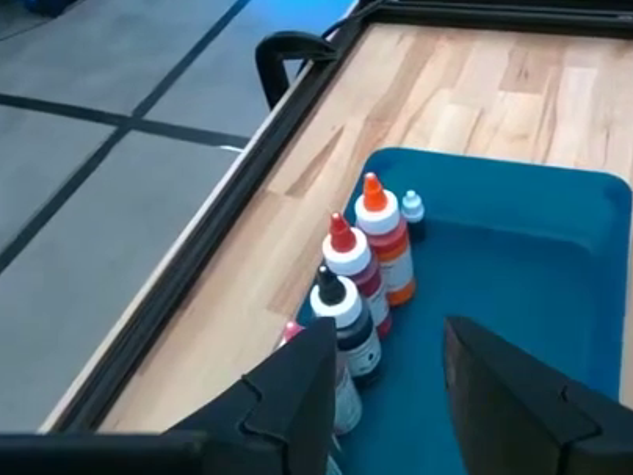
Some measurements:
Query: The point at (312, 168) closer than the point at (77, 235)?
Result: yep
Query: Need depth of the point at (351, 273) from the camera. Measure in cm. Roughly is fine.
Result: ~30 cm
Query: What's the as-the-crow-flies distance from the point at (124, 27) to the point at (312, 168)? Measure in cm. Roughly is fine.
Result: ~280 cm
